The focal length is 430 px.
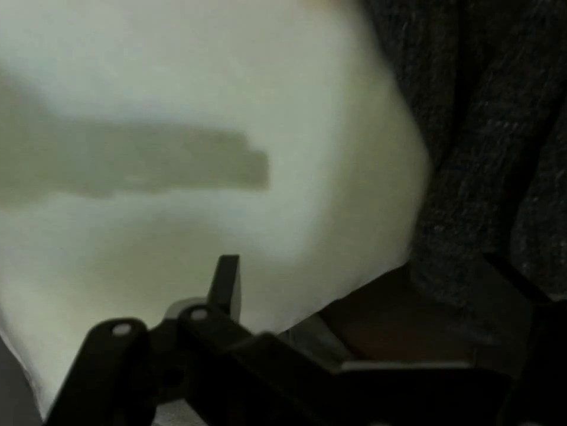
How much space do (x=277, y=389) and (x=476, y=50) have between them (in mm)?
259

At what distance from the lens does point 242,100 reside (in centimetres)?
26.8

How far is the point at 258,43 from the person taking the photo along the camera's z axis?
25.9 centimetres

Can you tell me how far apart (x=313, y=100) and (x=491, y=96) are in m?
0.105

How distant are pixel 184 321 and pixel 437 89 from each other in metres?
0.211

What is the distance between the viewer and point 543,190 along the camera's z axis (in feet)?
0.810

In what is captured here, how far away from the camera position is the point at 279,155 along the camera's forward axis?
0.275 m

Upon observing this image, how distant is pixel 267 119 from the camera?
26.9cm

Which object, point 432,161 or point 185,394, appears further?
point 432,161

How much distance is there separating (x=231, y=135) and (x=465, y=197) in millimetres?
150

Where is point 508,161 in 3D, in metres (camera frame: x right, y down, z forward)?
(0.133, -0.030, 0.258)

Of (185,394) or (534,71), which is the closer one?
(185,394)

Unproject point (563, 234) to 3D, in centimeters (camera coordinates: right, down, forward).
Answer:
(15.1, 1.1, 23.7)

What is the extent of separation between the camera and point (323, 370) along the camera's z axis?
85 mm

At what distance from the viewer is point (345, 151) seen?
0.276m

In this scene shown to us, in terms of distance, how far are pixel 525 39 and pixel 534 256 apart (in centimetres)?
12.6

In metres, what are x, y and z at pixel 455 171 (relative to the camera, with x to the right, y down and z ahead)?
(0.107, -0.026, 0.271)

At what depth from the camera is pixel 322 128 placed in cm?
27.0

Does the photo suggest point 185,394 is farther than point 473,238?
No

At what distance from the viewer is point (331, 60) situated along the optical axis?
25.1 cm

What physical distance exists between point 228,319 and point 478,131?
0.699ft
